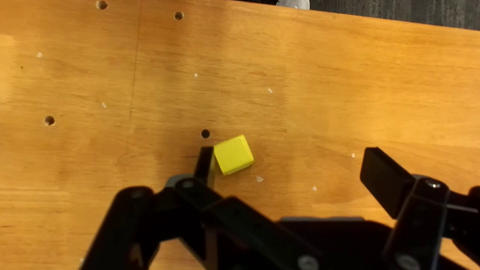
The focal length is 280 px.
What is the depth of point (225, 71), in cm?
30.6
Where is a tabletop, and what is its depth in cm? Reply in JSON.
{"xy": [326, 123], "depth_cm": 31.2}
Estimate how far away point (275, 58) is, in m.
0.311
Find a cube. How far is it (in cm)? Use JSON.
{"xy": [233, 155], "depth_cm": 27.0}
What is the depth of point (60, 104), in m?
0.288
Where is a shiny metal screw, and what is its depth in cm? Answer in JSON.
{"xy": [432, 183], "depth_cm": 11.7}
